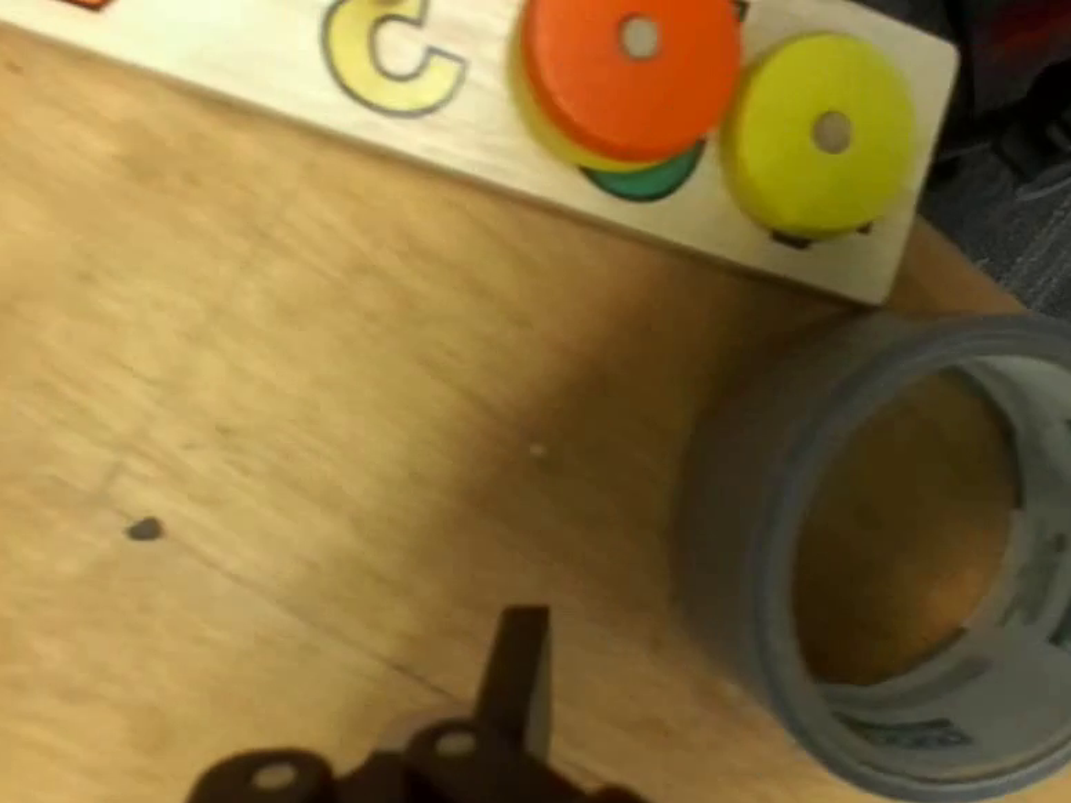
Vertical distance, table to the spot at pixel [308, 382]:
0.0 in.
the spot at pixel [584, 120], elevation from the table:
1.3 in.
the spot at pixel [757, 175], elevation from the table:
0.9 in.
